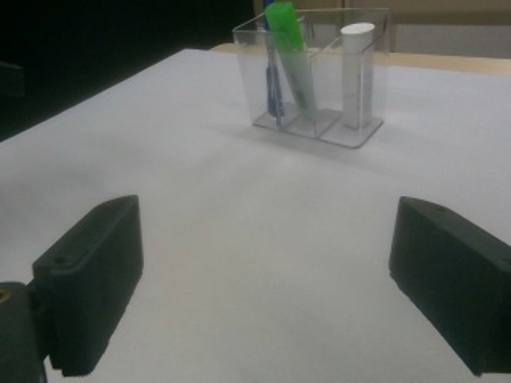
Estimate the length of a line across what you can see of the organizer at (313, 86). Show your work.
Real span ≈ 13.2 cm
Endpoints: (243, 78), (385, 78)
Span in pixels = 385 − 243 = 142 px
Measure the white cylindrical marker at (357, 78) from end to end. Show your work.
Real span ≈ 8.5 cm
Endpoints: (357, 24), (357, 128)
Span in pixels = 128 − 24 = 104 px
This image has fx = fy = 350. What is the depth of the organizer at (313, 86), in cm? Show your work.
Depth = focal length × real span ÷ span in pixels = 350 × 13.2 ÷ 142 = 32.5 cm
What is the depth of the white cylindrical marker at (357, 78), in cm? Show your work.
Depth = focal length × real span ÷ span in pixels = 350 × 8.5 ÷ 104 = 28.6 cm
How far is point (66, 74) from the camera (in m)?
0.579
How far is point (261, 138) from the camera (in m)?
0.362
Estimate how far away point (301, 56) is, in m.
0.290
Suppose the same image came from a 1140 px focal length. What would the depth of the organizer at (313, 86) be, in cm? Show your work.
Depth = focal length × real span ÷ span in pixels = 1140 × 13.2 ÷ 142 = 106.0 cm
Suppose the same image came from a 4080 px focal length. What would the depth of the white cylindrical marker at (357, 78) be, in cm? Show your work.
Depth = focal length × real span ÷ span in pixels = 4080 × 8.5 ÷ 104 = 333.5 cm
